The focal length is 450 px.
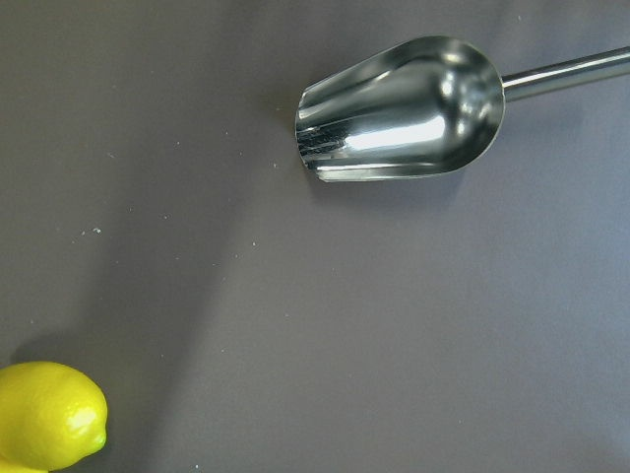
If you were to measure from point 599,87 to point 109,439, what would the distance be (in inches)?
18.84

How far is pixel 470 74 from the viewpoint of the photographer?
1.058 feet

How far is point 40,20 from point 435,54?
29.4 cm

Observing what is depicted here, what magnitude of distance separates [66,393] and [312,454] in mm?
187

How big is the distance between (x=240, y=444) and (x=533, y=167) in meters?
0.321

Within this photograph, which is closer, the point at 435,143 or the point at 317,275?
the point at 435,143

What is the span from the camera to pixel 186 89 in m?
0.347

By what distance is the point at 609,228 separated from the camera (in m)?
0.369

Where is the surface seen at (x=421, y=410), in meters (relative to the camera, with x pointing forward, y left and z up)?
(0.366, -0.085, -0.141)

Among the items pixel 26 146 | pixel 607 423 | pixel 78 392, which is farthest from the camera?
pixel 607 423

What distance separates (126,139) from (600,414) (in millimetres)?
440

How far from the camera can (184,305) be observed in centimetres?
35.3

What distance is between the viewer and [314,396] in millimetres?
361

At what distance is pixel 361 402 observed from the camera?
363 mm

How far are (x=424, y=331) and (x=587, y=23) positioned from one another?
27.9 cm

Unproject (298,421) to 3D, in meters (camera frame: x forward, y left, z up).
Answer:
(0.361, 0.014, -0.148)

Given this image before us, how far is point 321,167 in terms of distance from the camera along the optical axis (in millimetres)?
347

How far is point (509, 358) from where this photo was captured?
369 millimetres

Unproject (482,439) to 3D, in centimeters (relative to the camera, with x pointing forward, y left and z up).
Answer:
(37.0, -13.5, -16.7)

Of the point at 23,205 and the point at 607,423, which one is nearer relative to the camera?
the point at 23,205

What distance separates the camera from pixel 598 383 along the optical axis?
0.374 m

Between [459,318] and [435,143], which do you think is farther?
[459,318]

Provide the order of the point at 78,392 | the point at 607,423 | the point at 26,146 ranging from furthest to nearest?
1. the point at 607,423
2. the point at 26,146
3. the point at 78,392
